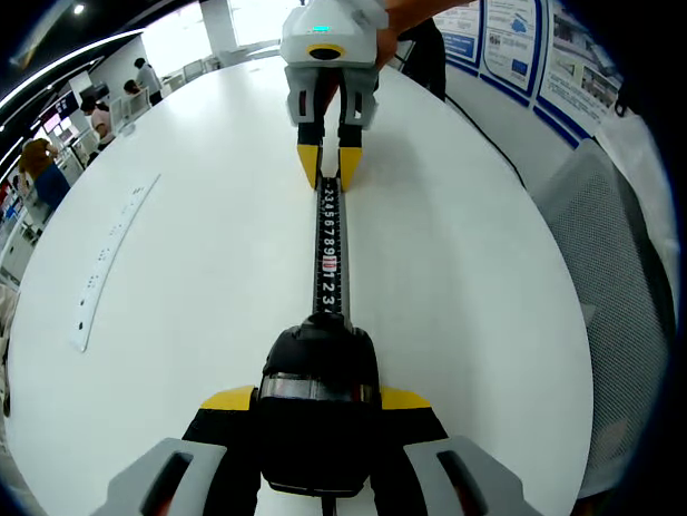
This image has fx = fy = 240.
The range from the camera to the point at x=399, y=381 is fourteen centimetres.
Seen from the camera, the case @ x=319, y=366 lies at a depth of eight centimetres.
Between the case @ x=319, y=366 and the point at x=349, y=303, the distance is nine centimetres.
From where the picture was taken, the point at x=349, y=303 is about seventeen centimetres away.
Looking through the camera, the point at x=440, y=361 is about fifteen centimetres away.
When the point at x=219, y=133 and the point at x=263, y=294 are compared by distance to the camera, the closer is the point at x=263, y=294.
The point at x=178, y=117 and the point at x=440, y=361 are eighty-one centimetres apart.
